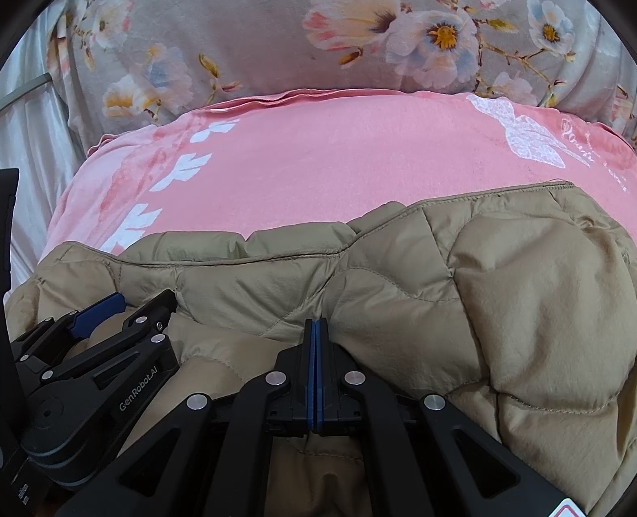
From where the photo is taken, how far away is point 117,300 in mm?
145

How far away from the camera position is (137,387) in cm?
6.7

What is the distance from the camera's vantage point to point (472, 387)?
6.5 cm

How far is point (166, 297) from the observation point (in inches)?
5.37

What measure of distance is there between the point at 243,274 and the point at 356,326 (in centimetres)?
6.7

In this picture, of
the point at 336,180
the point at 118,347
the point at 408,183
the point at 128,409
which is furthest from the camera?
the point at 336,180

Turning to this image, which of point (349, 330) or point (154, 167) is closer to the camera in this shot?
point (349, 330)

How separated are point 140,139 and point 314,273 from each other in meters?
0.593

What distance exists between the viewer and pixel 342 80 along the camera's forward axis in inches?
16.58

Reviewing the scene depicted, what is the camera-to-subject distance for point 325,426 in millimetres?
60

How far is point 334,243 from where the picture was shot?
13.4 cm

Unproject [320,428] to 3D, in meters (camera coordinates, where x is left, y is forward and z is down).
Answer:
(-0.001, 0.060, 0.048)

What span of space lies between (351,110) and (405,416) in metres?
0.432

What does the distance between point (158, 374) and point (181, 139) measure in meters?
0.513

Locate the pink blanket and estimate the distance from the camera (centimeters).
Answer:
[318, 164], 28.6 centimeters

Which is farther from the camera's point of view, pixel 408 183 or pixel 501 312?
pixel 408 183

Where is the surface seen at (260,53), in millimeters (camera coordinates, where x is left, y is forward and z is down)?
(112, 364, -403)

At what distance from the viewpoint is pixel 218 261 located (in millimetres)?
142
